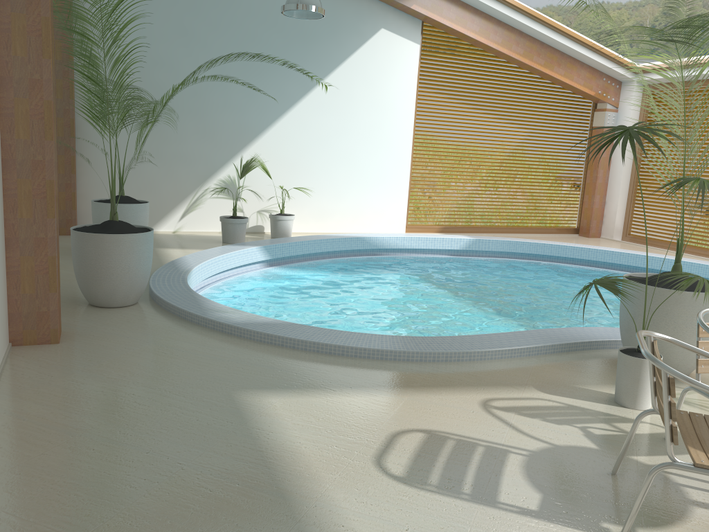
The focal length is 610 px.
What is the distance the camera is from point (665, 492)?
2.77 m

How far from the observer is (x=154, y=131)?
9130 mm

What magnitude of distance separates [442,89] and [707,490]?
9.55 metres

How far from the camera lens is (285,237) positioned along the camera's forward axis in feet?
31.5

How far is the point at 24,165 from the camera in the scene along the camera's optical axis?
12.8 ft

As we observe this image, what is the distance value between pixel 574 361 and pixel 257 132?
22.0 ft

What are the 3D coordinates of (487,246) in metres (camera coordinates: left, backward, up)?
(-2.29, -10.59, 0.34)

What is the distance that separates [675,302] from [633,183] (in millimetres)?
8738

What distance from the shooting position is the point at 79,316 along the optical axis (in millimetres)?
4865

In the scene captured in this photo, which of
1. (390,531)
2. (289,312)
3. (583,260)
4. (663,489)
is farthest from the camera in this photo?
(583,260)

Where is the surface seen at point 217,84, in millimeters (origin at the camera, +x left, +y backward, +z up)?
(2082, -9348, 2767)

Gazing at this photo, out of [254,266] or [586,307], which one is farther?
[254,266]

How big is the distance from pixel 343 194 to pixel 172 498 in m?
8.31

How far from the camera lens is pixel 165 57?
899 cm

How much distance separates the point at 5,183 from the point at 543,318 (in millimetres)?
5262

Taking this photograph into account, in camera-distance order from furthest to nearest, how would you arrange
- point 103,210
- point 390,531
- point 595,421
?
point 103,210
point 595,421
point 390,531

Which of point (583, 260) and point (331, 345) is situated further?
point (583, 260)

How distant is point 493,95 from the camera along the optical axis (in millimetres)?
11807

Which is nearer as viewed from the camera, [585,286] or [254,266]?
[585,286]

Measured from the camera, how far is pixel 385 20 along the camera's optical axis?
400 inches

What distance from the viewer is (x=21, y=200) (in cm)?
394

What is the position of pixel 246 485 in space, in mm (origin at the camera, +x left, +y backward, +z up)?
(460, -2608, -931)

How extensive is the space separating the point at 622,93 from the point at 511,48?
271cm
